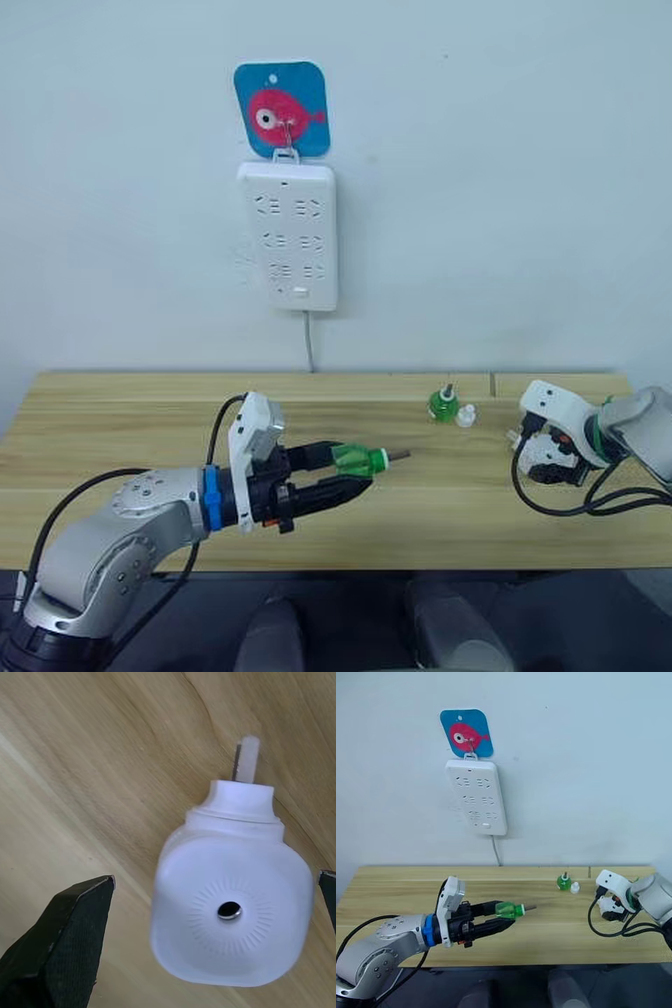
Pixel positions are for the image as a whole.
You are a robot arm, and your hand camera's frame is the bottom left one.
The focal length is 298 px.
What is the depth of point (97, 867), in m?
0.126
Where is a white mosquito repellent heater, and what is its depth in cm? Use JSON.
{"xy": [230, 910], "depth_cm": 9.0}
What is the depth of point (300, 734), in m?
0.113
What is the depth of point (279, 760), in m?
0.115
